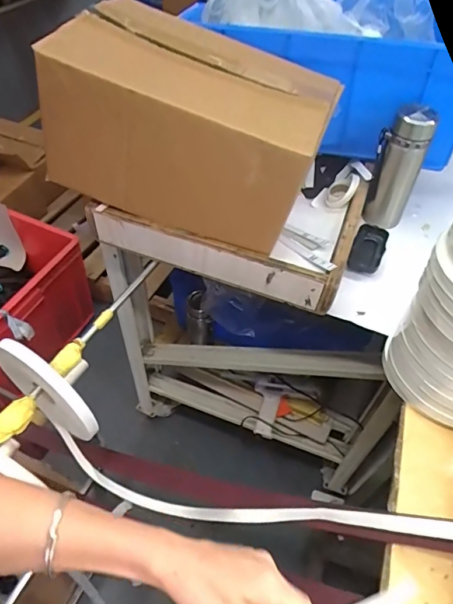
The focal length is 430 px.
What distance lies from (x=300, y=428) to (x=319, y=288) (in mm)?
591

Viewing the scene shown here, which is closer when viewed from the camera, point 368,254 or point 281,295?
point 281,295

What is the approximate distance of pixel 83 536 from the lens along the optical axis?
306mm

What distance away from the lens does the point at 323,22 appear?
72.6 centimetres

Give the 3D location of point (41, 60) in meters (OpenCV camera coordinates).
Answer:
(-0.205, -0.269, 0.481)

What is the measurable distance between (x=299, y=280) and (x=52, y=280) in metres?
0.93

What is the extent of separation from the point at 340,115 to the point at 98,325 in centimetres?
53.9

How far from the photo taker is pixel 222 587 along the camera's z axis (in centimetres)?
29.4

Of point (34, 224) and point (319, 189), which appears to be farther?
point (34, 224)

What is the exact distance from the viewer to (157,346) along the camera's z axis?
1.08 metres

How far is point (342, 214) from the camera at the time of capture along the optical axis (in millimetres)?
743

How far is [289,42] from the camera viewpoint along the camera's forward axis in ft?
2.26

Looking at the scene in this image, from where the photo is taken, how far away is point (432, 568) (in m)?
0.43

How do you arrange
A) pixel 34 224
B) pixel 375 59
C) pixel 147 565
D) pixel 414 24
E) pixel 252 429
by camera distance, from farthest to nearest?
pixel 34 224, pixel 252 429, pixel 414 24, pixel 375 59, pixel 147 565

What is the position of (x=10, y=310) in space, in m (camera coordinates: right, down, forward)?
(-0.575, 0.022, 1.155)

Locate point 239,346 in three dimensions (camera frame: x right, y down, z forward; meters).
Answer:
(0.030, 0.101, 0.973)

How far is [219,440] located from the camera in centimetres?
135.1

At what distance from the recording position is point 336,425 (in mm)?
1092

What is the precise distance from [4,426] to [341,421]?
2.689 feet

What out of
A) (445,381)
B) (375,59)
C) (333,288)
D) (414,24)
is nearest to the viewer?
(445,381)

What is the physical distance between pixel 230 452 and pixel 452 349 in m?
1.01

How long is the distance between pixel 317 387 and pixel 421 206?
51.3cm

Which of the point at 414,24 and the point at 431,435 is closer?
the point at 431,435
